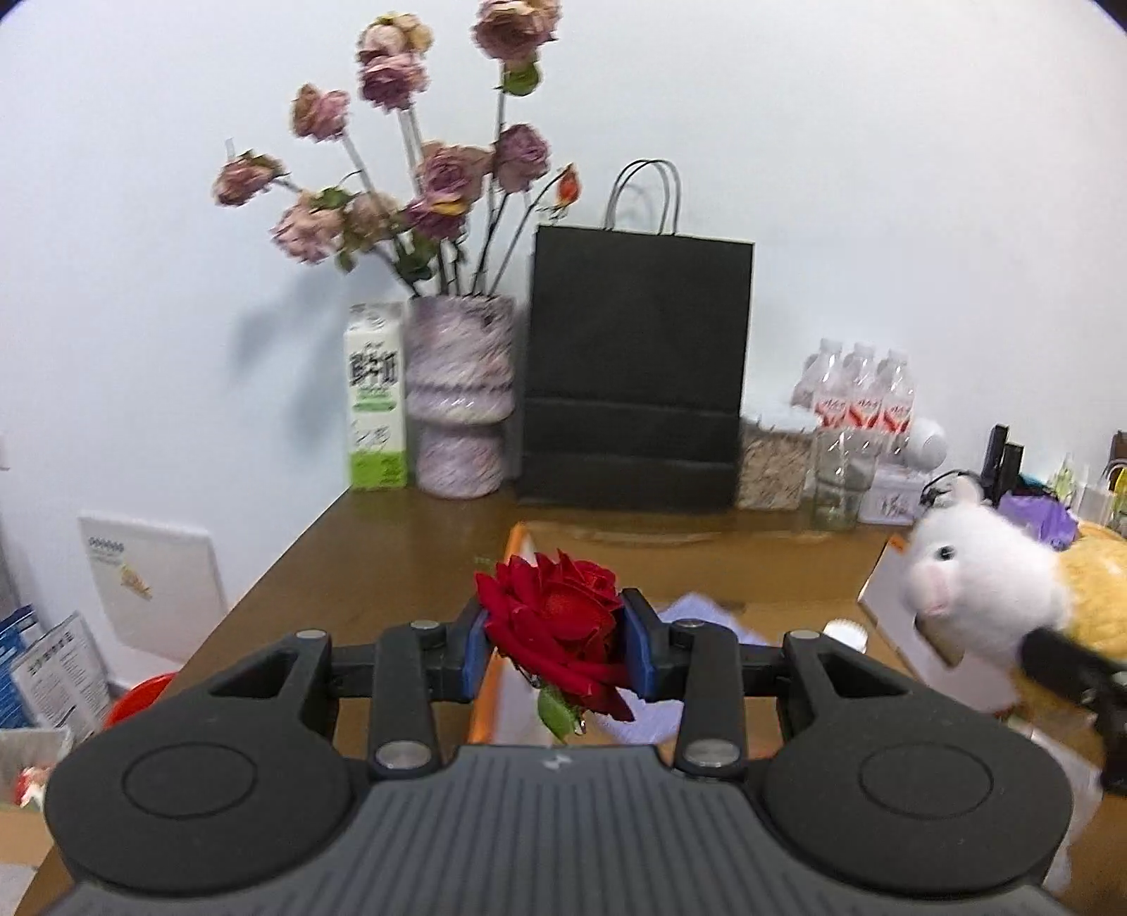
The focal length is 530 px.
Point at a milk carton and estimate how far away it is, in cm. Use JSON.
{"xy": [377, 395], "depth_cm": 62.3}
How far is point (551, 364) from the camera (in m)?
0.60
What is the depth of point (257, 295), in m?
0.68
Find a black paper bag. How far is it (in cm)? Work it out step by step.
Pixel: (634, 374)
Endpoints: (623, 510), (640, 232)
Size in the image = √((640 - 623)² + (510 - 232)²) = 279 px
True size ≈ 33.2 cm
Depth = focal length · true size / size in the image = 530 · 33.2 / 279 = 63.1 cm
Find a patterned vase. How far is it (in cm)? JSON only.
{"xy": [458, 395], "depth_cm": 59.5}
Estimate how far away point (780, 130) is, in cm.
58.9
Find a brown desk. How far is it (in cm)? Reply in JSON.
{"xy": [395, 557], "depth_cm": 49.3}
